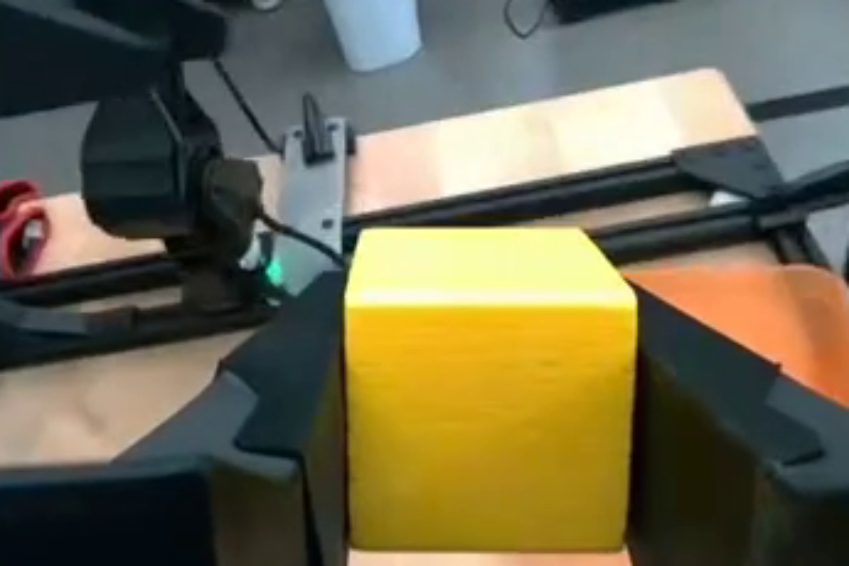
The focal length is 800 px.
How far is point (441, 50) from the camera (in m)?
2.275
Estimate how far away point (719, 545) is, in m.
0.068
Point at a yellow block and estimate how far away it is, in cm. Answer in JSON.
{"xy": [490, 380], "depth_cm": 8.0}
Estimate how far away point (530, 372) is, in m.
0.080
